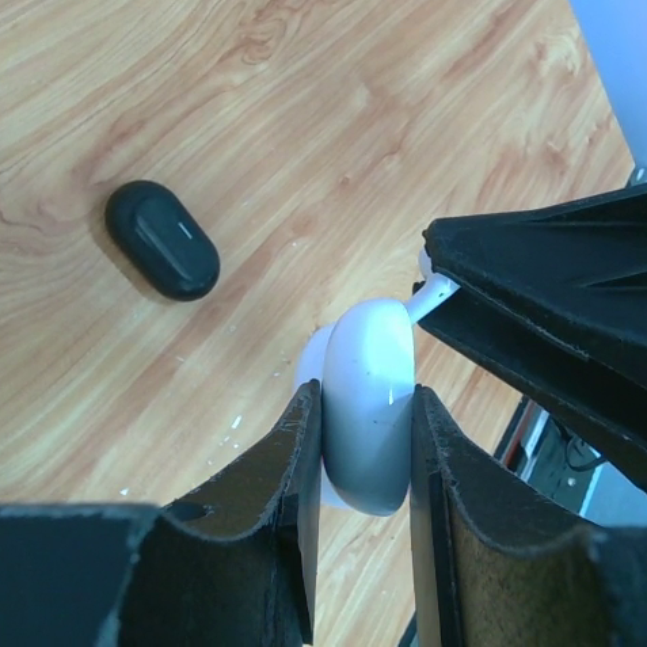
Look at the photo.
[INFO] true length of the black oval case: 2.6 inches
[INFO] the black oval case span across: 1.4 inches
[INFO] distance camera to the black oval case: 11.4 inches
